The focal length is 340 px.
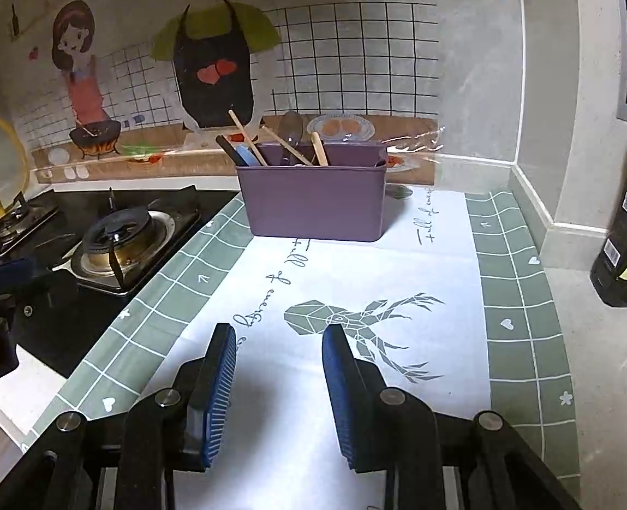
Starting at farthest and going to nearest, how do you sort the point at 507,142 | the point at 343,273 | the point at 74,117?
1. the point at 74,117
2. the point at 507,142
3. the point at 343,273

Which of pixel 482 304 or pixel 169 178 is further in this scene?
pixel 169 178

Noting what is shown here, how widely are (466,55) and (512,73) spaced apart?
3.27 inches

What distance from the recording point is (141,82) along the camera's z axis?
0.573 m

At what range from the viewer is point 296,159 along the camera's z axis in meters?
0.457

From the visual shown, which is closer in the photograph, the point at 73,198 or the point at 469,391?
the point at 469,391

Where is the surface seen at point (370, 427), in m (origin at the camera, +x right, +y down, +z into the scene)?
(0.015, 0.041, 0.073)

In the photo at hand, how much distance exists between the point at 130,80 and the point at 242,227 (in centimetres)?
45.1

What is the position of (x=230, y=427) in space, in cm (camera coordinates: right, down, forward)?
(-6.4, 13.9, 23.8)

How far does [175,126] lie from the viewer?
624 millimetres

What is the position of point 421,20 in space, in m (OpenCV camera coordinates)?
(0.176, -0.354, 0.404)

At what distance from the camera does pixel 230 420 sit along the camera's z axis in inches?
9.61

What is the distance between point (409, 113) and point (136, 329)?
50.2cm

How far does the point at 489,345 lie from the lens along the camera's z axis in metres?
0.284

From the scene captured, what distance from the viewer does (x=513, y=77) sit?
0.412m

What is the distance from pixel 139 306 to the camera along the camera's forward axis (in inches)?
13.21

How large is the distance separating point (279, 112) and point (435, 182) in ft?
0.982

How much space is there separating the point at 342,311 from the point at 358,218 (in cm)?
13.0

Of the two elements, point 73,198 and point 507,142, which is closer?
point 507,142

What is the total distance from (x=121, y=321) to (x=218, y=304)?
0.111 m

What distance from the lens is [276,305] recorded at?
0.353m

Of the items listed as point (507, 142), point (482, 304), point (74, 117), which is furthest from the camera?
point (74, 117)

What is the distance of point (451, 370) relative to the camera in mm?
269
